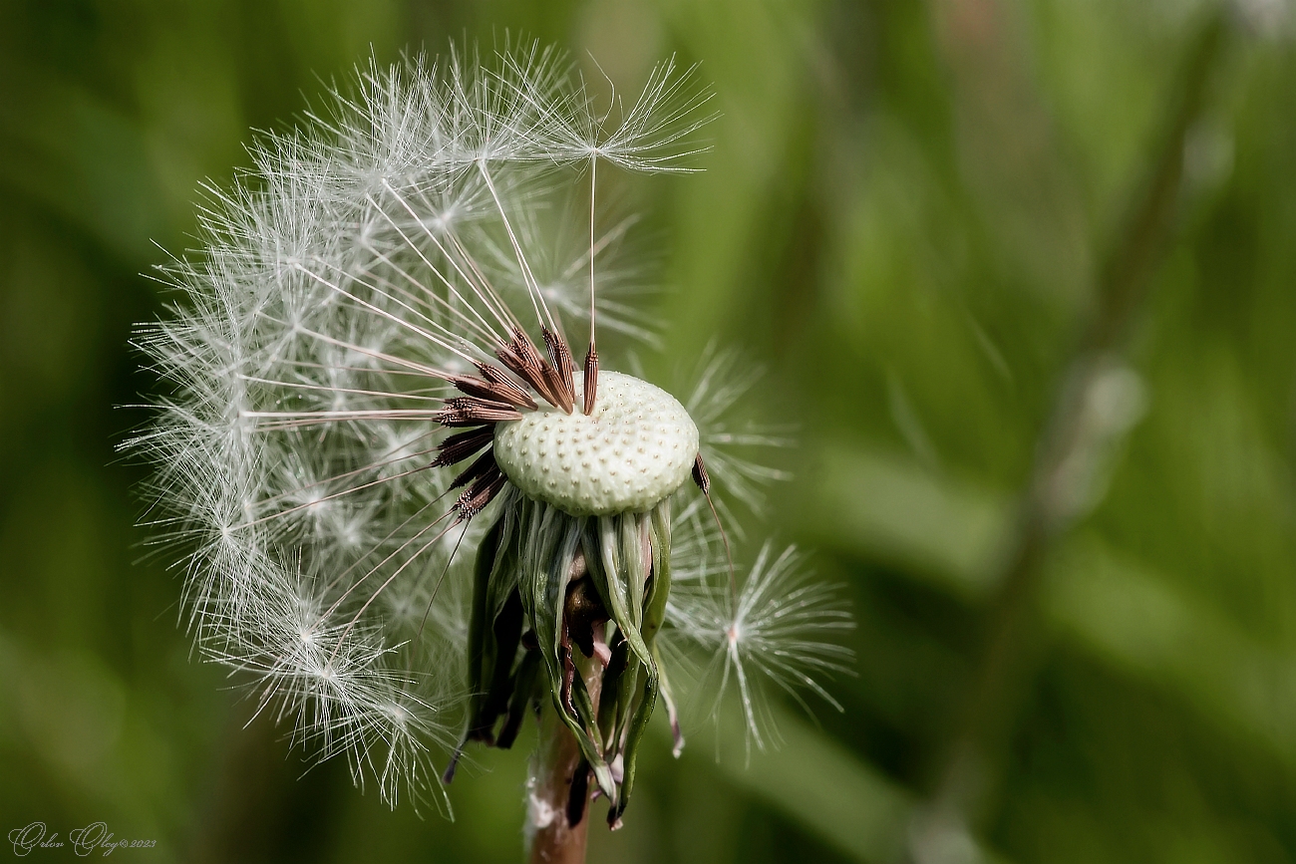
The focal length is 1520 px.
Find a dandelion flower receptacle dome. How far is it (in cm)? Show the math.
Location: (601, 449)
Edges: (497, 462), (695, 436)
Apparent size = √((695 - 497)² + (462 - 436)²) = 200 px
Real size ≈ 1.1 cm
Depth = focal length × real size / apparent size = 1520 × 1.1 / 200 = 8.4 cm
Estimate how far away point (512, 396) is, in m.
0.09
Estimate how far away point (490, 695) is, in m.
0.09
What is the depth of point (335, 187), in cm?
10.5
